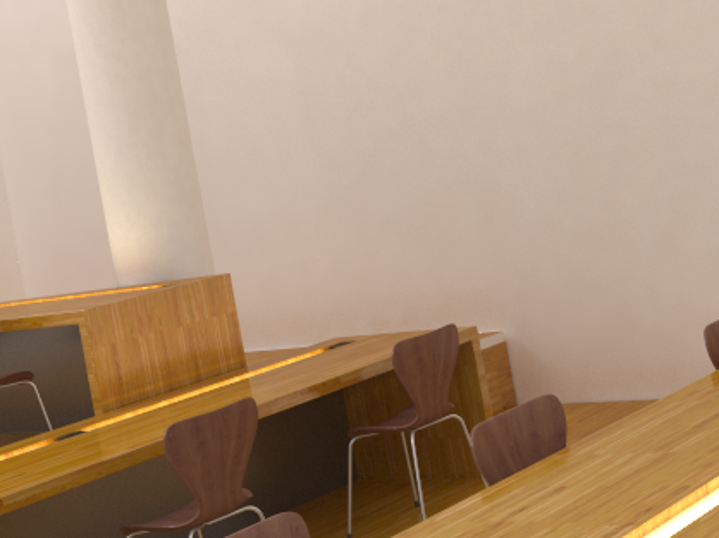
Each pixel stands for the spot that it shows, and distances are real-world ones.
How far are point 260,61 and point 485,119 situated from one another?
1505 mm

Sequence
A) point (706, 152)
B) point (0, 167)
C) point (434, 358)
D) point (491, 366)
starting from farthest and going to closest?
point (0, 167) > point (491, 366) > point (706, 152) > point (434, 358)

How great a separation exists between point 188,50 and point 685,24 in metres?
3.13

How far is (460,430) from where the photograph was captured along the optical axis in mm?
6211

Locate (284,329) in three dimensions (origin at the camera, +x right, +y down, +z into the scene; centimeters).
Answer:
(-41, 33, 852)

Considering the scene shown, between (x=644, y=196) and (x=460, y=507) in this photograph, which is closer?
(x=460, y=507)

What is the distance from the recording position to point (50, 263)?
31.8 ft

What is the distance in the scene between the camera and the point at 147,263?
6.58 m

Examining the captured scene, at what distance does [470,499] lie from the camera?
328 cm

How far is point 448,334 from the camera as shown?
18.3 feet

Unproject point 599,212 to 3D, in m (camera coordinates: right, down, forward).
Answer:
(1.12, -0.27, 7.11)

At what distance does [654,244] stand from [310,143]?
2.10 m

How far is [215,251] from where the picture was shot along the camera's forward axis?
345 inches

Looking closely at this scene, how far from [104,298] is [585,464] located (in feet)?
10.2

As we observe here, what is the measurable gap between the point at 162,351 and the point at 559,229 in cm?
225

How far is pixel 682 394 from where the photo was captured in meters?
3.96

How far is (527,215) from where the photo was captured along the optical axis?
290 inches

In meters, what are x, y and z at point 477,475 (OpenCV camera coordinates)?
(0.47, 0.82, 6.19)

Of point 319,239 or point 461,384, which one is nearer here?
point 461,384

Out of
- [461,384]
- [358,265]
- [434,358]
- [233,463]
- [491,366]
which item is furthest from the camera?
[358,265]

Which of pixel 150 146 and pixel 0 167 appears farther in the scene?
pixel 0 167

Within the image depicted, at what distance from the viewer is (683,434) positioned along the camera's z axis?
11.5 feet

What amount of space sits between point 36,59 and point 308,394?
15.8 ft
